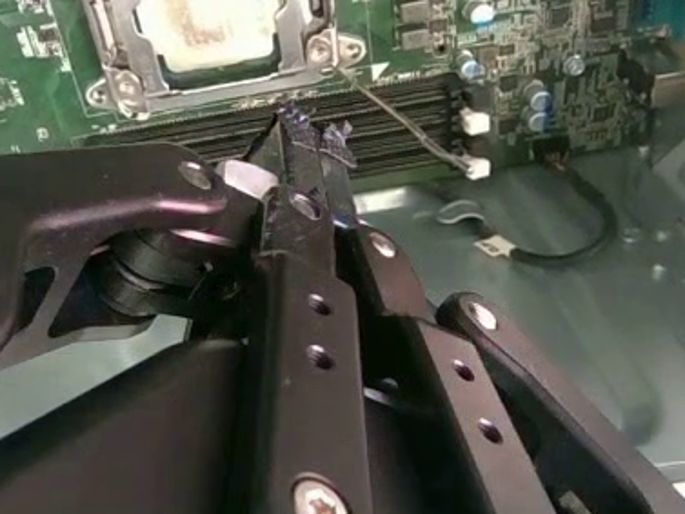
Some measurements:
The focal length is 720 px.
Which is nearer to us in this shot, the spot at x=422, y=184 or the spot at x=669, y=177?
the spot at x=669, y=177
Which is nearer to us in this shot, the spot at x=198, y=485 or the spot at x=476, y=231?
the spot at x=198, y=485
